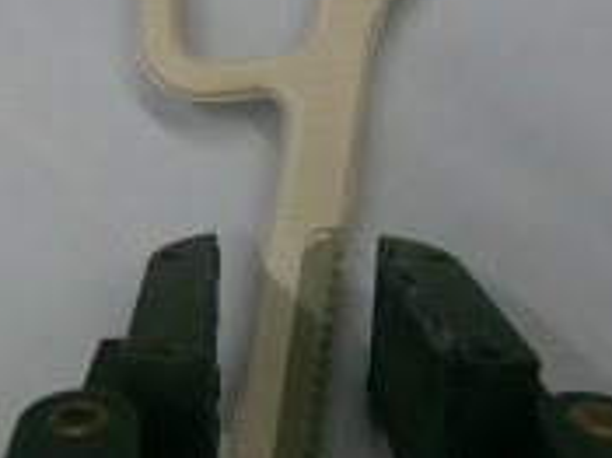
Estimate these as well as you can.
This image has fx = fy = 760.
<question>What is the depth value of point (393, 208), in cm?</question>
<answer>approx. 11.8 centimeters</answer>
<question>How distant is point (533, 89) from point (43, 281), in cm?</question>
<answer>approx. 8.2 centimeters</answer>
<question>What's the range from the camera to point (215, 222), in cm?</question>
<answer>approx. 11.8 centimeters</answer>
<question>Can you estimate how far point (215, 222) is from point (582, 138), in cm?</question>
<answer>approx. 5.8 centimeters</answer>
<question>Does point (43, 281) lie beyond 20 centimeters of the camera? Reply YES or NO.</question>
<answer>NO</answer>
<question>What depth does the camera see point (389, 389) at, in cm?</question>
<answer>approx. 8.4 centimeters</answer>
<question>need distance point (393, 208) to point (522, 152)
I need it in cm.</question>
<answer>approx. 2.2 centimeters</answer>
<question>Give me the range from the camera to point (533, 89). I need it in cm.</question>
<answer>approx. 12.3 centimeters</answer>
